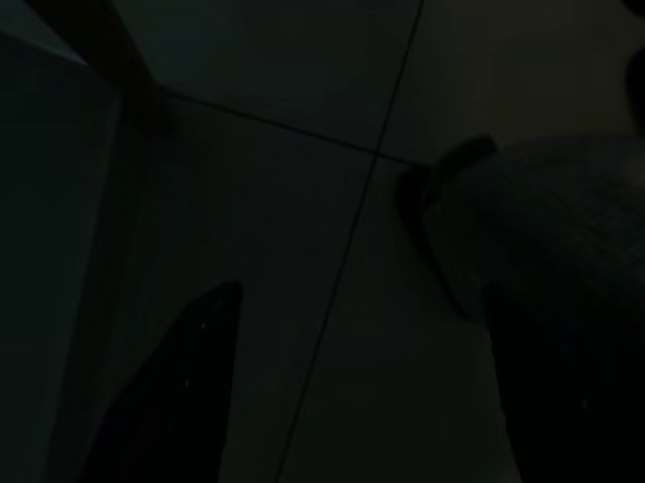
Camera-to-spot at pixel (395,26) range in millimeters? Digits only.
587
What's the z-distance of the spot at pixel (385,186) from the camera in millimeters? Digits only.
614
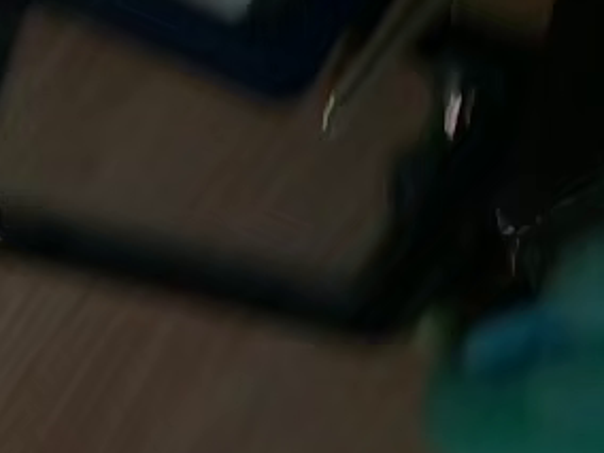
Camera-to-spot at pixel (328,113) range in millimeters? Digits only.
166
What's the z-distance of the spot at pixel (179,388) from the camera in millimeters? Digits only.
205
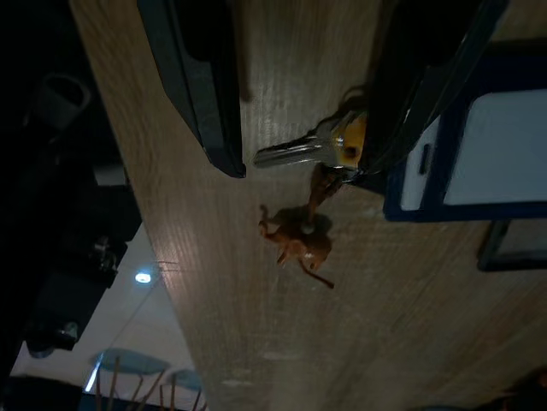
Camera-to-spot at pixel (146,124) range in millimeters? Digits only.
134
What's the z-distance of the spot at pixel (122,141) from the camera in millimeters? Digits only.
140
